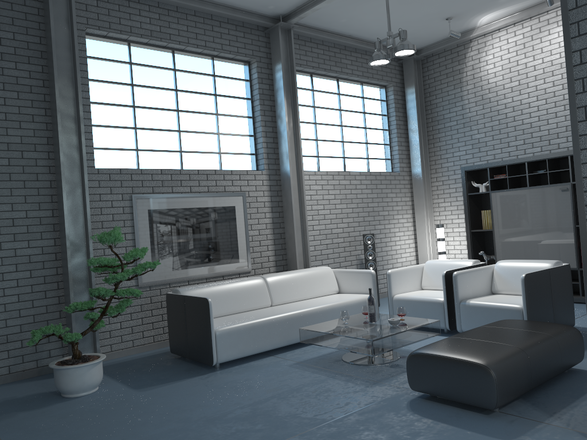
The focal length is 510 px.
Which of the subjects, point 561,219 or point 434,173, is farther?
point 434,173

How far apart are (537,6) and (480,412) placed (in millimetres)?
5976

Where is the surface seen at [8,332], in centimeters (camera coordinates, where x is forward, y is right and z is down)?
(473, -265, 105)

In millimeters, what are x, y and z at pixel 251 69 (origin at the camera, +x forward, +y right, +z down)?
(6832, -566, -2022)

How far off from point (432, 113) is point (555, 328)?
215 inches

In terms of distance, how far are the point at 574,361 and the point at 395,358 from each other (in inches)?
54.7

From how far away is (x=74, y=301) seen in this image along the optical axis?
491cm

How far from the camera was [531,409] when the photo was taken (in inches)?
123

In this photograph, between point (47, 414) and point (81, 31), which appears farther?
point (81, 31)

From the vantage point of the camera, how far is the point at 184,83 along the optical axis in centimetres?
626

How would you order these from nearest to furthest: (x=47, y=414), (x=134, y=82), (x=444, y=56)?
1. (x=47, y=414)
2. (x=134, y=82)
3. (x=444, y=56)

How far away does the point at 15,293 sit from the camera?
15.7 feet

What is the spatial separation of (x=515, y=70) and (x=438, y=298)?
4.05m

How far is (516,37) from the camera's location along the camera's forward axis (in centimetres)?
737

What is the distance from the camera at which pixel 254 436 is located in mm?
3051

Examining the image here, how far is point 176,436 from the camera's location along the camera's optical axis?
10.3ft

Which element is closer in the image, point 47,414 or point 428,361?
point 428,361

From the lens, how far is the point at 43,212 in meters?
4.98

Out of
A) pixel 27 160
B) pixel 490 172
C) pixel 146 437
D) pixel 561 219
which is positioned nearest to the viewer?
pixel 146 437

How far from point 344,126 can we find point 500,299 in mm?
4000

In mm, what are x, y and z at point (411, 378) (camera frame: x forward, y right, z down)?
(3473, 805, 1087)

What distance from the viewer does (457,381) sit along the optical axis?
3194 millimetres

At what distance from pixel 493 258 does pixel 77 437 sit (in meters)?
6.01
